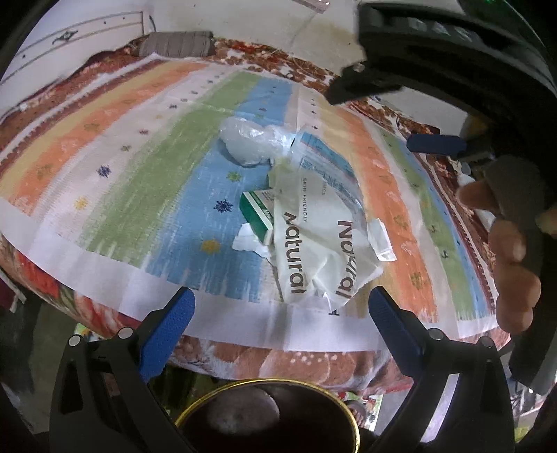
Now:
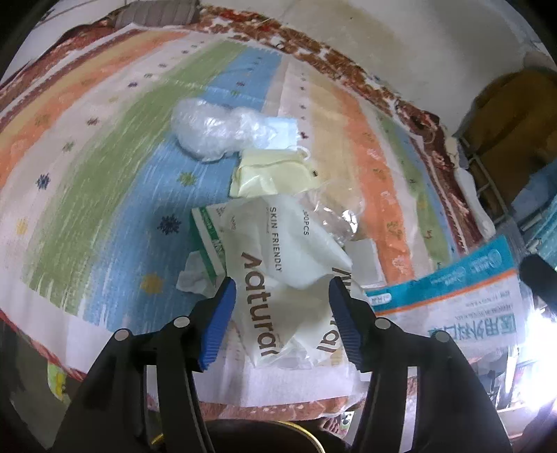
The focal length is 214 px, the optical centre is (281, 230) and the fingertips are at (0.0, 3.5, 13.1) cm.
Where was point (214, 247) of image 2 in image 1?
[264, 214]
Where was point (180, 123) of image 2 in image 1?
[231, 133]
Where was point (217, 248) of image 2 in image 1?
[266, 215]
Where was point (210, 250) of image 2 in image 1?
[262, 215]
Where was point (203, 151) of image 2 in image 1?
[246, 155]
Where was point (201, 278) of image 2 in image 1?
[252, 241]
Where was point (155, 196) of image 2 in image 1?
[209, 187]
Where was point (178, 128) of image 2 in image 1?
[229, 136]
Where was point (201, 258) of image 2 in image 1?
[251, 227]
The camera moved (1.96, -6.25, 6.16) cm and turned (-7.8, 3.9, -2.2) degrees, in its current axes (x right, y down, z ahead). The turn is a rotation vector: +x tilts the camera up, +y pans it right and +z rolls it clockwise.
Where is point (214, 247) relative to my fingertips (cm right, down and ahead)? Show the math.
In image 1: (264, 214)
Lens distortion: small
Without the rotation = (264, 214) rotated by (7.8, -3.9, 2.2) degrees = (250, 183)
Shift in y = 183 - 247 = -64 px
Pixels from centre = 183 - 230 = -47 px
Depth = (focal length · move down - pixels from centre · move ahead) / shift = (214 · (-6.25) - (-47) · 6.16) / (-64) = (-1337.5 - (-289.52)) / (-64) = -1047.98 / (-64) = 16.4 cm
Right of the camera ≈ -5.4 cm
Down from the camera ≈ 1.4 cm
Offset = (right, down, depth) - fingertips = (-5.4, 1.4, 16.4) - (0.0, 3.5, 13.1) = (-5.4, -2.1, 3.3) cm
Would closing now pinch that exact spot? no
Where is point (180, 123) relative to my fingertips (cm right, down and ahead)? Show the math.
In image 1: (231, 133)
Lens distortion: too large to triangulate
Estimated depth ≈ 18.1 cm
Right of the camera ≈ -10.4 cm
Down from the camera ≈ -10.9 cm
Offset = (right, down, depth) - fingertips = (-10.4, -10.9, 18.1) - (0.0, 3.5, 13.1) = (-10.4, -14.4, 5.0) cm
Would closing now pinch that exact spot? no
